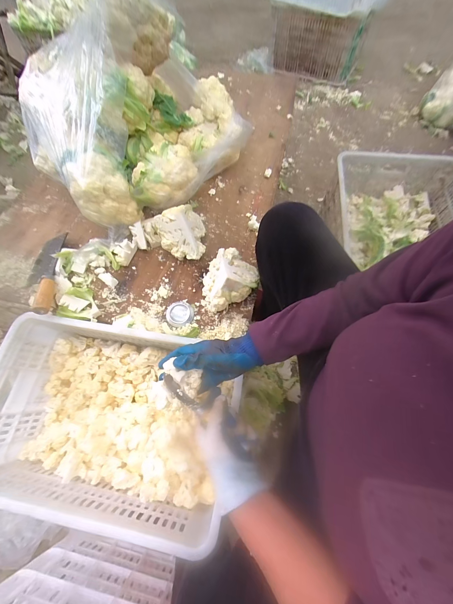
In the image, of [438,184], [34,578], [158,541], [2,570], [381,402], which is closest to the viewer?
[381,402]

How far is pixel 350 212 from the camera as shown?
904mm

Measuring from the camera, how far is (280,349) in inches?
15.39

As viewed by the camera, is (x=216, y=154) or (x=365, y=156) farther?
(x=365, y=156)

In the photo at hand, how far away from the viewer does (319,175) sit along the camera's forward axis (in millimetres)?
1112

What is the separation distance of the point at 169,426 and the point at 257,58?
1979 millimetres

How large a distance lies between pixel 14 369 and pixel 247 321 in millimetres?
548

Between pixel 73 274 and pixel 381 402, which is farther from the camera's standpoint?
pixel 73 274

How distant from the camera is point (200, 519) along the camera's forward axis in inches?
19.39

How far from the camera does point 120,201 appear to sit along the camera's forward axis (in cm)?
58.1

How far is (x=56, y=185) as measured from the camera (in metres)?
0.777

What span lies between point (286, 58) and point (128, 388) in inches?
69.64

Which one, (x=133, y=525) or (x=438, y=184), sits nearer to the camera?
(x=133, y=525)

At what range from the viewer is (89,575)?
515 millimetres

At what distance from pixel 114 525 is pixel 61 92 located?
35.17 inches

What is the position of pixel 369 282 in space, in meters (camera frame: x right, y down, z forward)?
(0.189, -0.026, 0.318)

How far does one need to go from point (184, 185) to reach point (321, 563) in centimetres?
71.7

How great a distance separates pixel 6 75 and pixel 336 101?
200.0 cm

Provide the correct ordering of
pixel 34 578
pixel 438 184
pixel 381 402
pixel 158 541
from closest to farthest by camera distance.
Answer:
pixel 381 402 → pixel 158 541 → pixel 34 578 → pixel 438 184

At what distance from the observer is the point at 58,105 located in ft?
1.806

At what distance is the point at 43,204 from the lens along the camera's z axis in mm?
752

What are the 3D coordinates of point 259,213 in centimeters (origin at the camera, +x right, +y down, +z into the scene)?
(9.6, -25.4, 68.6)

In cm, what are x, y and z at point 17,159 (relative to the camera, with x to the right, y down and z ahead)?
(-111.6, -76.0, 128.2)
